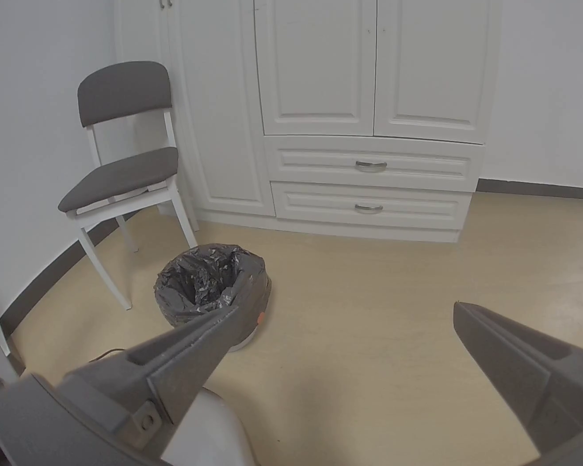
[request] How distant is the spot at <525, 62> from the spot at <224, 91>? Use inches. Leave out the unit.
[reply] 60.1
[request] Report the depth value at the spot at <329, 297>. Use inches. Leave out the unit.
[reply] 29.5
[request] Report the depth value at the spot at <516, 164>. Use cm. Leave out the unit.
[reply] 93.3
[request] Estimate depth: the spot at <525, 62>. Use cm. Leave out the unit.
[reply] 58.2
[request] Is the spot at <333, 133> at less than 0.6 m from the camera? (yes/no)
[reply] No.
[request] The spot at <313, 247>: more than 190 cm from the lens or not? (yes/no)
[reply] No.
